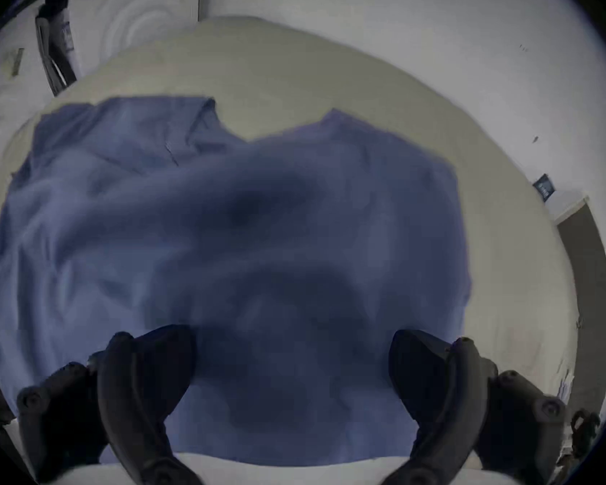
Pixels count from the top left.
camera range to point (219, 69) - 18.2 centimeters
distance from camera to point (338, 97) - 20.5 centimeters
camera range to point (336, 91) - 21.1 centimeters
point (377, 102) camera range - 23.2 centimeters
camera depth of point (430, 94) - 42.7 centimeters
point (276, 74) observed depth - 19.8 centimeters
